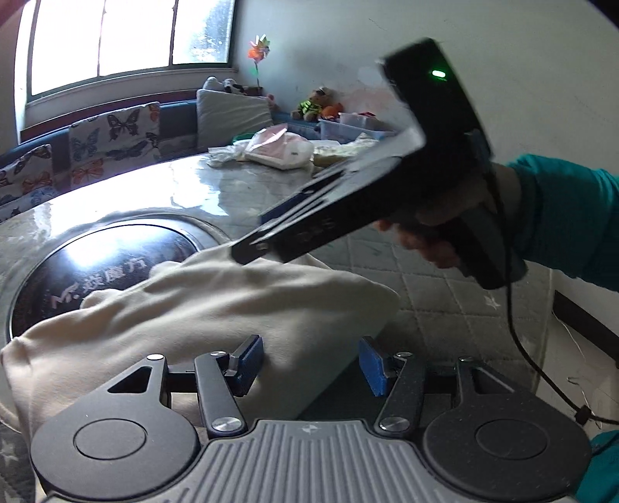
camera-nearest of pixel [355, 289] and pixel [182, 469] = Pixel [182, 469].
camera depth of pixel [251, 39] = 2032 mm.
depth reading for pixel [440, 307] = 248 mm.
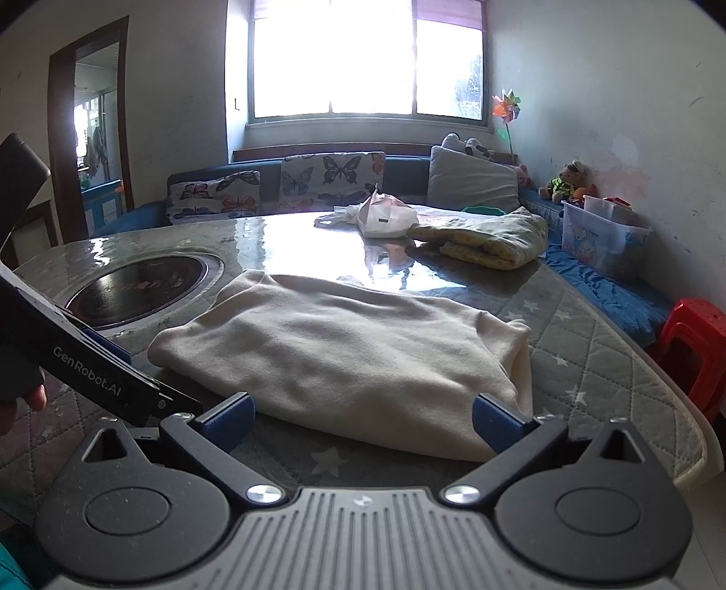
camera-nearest of pixel [99, 131] and pixel [284, 199] = Pixel [284, 199].
camera depth of pixel [203, 497] = 51 mm.
depth reading for pixel [458, 31] = 2128 mm.
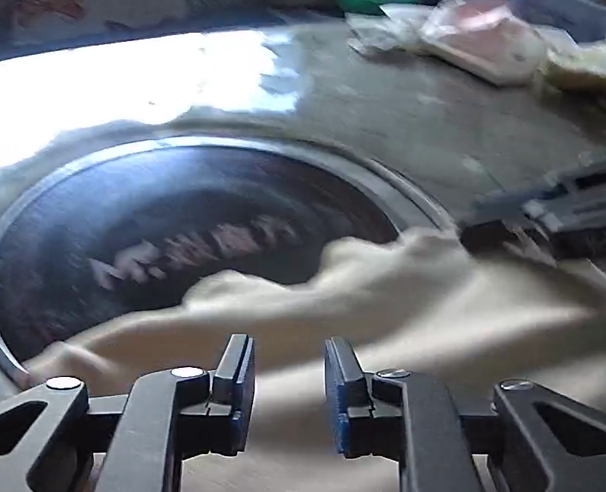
camera-nearest of pixel [363, 309] and pixel [155, 124] = Pixel [363, 309].
camera depth of pixel [147, 449] = 77 mm.
depth reading for pixel [553, 246] = 221 mm.
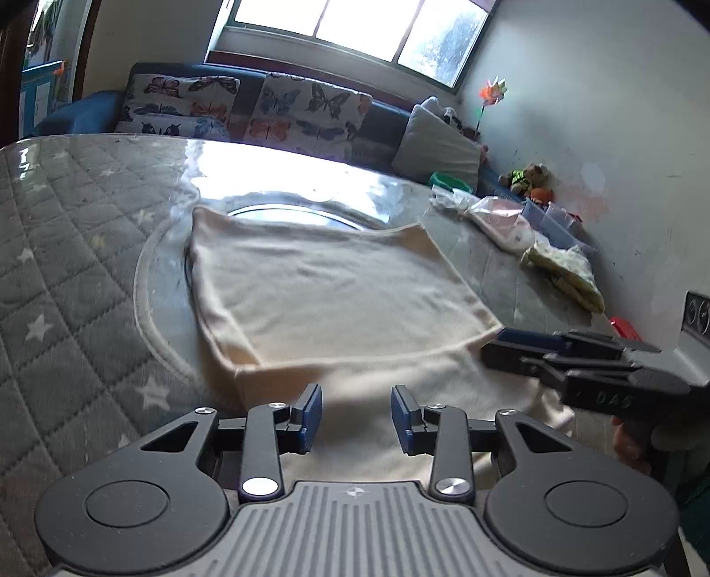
camera-nearest of pixel [116, 271] and pixel [500, 517] = Pixel [500, 517].
camera depth of pixel [424, 107] = 1775 mm.
depth reading for pixel [230, 221] = 303 mm.
